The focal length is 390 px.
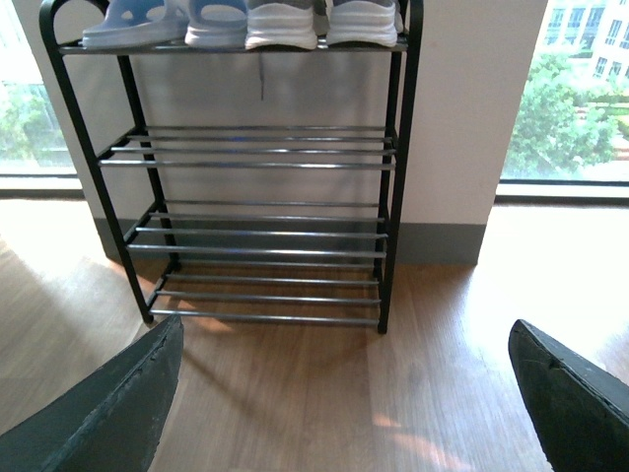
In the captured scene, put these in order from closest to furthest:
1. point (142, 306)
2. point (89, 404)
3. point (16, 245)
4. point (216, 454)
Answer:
point (89, 404)
point (216, 454)
point (142, 306)
point (16, 245)

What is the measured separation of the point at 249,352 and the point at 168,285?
0.282 meters

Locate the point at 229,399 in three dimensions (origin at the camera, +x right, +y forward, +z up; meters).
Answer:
(-0.145, 0.663, -0.279)

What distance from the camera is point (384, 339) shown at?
0.765 meters

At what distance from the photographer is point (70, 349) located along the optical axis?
754 millimetres

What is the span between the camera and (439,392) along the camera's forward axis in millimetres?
666

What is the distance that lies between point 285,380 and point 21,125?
1189 mm

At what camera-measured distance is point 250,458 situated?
22.82 inches

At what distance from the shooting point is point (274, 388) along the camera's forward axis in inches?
26.78

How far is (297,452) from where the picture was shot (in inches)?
23.04

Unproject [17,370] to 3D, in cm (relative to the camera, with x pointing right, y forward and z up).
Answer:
(-54.6, 71.1, -24.7)

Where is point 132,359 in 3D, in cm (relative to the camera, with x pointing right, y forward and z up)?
(-3.7, 7.9, -2.5)

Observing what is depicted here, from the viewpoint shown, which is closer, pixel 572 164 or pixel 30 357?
pixel 30 357

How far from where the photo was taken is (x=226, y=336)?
78.0cm

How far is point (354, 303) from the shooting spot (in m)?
0.832

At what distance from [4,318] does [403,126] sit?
2.940ft

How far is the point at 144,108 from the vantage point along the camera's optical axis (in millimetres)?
792

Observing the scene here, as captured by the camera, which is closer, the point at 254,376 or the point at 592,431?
the point at 592,431

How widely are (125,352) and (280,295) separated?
0.798 metres

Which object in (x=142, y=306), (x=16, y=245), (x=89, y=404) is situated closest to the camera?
(x=89, y=404)

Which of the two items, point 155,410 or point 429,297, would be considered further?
point 429,297

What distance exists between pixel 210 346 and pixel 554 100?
1.109 m

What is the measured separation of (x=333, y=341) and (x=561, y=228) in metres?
0.770
